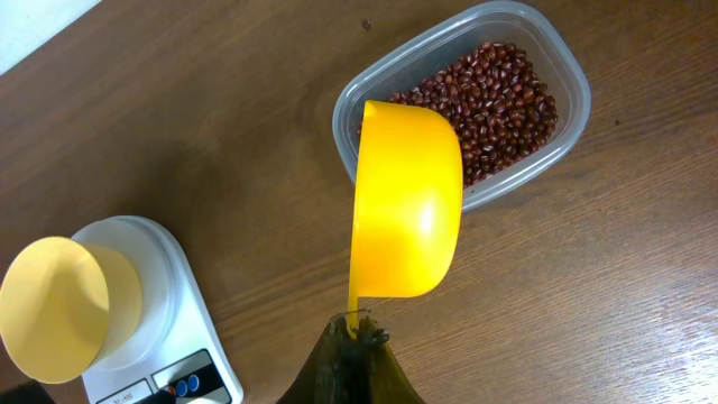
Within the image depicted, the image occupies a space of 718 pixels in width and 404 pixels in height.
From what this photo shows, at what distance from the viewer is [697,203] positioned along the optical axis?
26.6 centimetres

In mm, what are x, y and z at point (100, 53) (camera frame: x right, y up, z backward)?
(-303, 176, -428)

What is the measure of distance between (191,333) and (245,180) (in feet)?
0.501

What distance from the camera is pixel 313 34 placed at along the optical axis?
359 millimetres

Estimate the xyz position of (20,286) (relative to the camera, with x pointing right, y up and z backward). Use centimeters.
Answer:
(-29.9, -7.6, -32.2)

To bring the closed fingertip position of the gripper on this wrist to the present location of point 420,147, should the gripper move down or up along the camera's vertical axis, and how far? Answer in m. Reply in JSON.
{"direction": "up", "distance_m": 0.050}

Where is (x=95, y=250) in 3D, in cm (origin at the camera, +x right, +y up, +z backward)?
(-22.1, -4.2, -30.6)

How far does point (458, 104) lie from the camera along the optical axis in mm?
274

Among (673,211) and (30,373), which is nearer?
(673,211)

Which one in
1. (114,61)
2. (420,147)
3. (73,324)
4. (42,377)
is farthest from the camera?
(114,61)

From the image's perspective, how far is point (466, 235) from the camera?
1.002ft

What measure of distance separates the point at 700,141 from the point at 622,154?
52mm

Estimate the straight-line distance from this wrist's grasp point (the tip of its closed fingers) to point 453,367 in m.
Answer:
0.242

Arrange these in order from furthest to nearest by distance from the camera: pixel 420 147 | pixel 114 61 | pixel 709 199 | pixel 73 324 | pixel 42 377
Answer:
pixel 114 61, pixel 73 324, pixel 42 377, pixel 709 199, pixel 420 147

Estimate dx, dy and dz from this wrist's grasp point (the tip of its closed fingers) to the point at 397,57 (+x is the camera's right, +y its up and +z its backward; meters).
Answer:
(0.030, 0.136, -0.162)

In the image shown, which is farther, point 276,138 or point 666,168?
point 276,138

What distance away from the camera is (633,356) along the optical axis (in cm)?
26.8

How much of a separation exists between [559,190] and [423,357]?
6.94 inches

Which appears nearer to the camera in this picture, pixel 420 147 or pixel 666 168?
pixel 420 147

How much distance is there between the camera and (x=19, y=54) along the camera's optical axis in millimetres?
450

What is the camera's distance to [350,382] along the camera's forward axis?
0.069 m

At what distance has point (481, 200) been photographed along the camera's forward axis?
0.240 metres

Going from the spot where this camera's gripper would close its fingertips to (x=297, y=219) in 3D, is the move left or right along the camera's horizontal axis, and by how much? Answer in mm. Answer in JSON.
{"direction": "left", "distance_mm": 55}

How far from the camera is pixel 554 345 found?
0.282 m

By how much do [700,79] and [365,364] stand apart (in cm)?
35.2

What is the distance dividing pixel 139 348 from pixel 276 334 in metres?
0.127

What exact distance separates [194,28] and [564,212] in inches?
16.16
